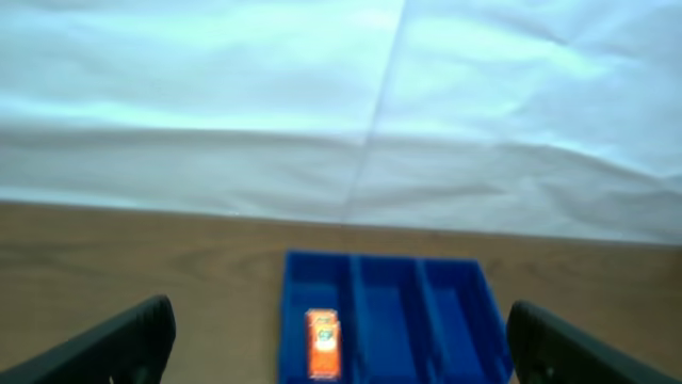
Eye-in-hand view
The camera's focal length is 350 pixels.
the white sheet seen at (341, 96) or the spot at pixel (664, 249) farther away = The spot at pixel (664, 249).
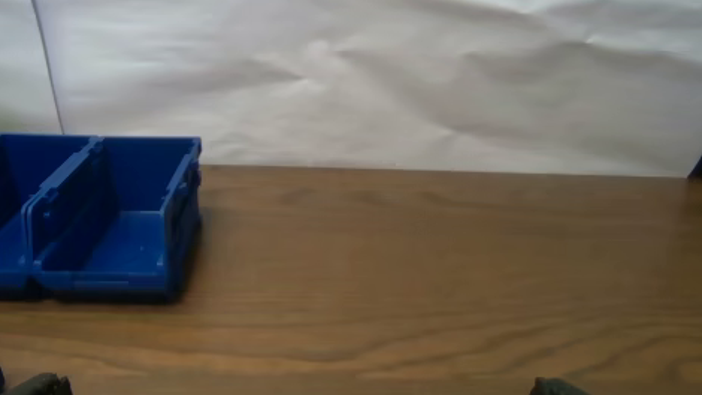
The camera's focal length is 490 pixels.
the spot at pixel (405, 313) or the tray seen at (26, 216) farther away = The spot at pixel (405, 313).
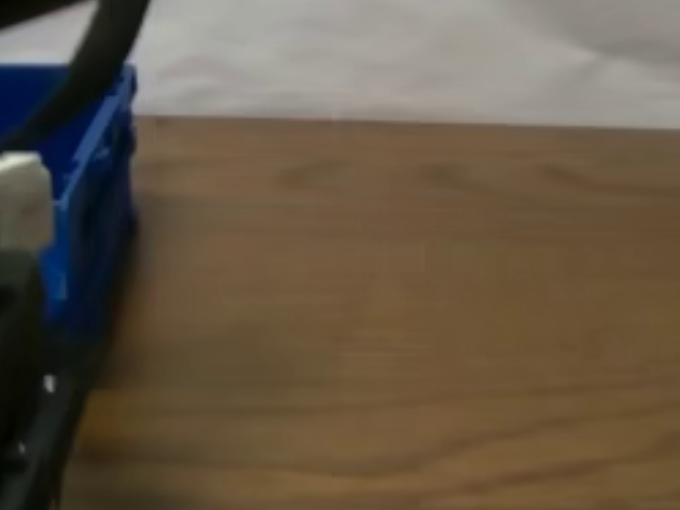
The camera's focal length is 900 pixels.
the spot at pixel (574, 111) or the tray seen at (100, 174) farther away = The spot at pixel (574, 111).
